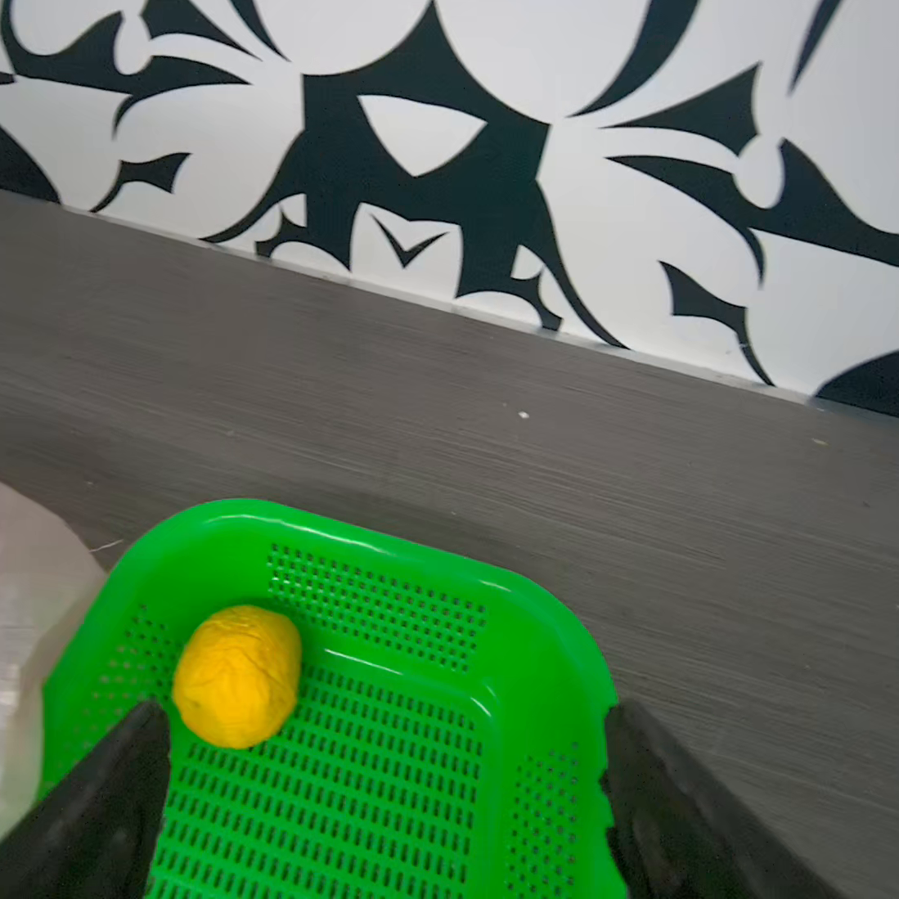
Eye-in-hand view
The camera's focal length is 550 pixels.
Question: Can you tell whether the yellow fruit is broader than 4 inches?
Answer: no

